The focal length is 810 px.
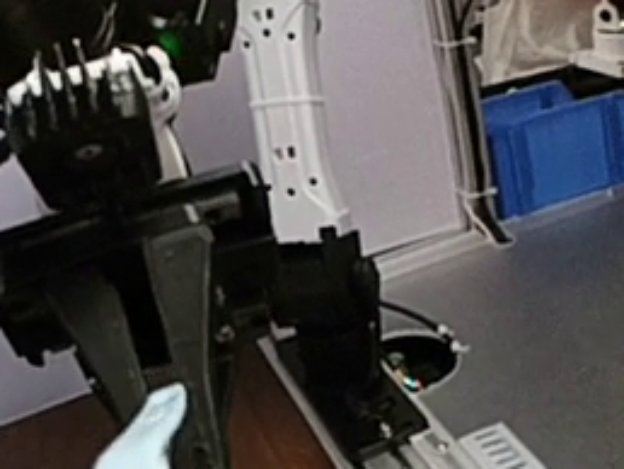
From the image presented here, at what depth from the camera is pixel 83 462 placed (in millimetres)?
663

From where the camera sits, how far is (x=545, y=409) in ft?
1.99

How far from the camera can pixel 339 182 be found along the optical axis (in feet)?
2.84

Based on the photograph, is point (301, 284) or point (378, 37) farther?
point (378, 37)

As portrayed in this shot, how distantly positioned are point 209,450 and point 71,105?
0.10 meters

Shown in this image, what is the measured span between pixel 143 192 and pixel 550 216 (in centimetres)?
73.2

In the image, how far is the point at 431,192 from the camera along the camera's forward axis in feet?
2.95

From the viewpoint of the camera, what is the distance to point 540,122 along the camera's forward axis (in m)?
0.90

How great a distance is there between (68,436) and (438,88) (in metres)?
0.52

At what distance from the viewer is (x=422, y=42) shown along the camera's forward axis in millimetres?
843

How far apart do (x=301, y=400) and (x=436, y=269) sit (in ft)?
0.77

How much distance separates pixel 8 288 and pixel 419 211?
689 millimetres

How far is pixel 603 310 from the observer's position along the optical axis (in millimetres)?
718

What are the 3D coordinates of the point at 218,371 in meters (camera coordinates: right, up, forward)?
(-0.031, -0.045, 0.267)

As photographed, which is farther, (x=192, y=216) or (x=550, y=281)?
(x=550, y=281)

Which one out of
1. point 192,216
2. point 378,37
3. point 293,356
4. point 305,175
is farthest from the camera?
point 378,37

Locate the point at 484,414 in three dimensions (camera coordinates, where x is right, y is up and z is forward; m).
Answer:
(0.136, -0.136, 0.615)

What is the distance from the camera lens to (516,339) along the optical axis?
70.3 centimetres

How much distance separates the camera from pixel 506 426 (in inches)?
23.53

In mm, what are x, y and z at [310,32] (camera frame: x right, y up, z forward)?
(1, 149, 593)

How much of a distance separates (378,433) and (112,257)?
0.40 m

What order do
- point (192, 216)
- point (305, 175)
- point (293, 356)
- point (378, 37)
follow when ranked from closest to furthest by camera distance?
point (192, 216) < point (305, 175) < point (293, 356) < point (378, 37)

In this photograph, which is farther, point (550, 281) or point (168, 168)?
point (550, 281)
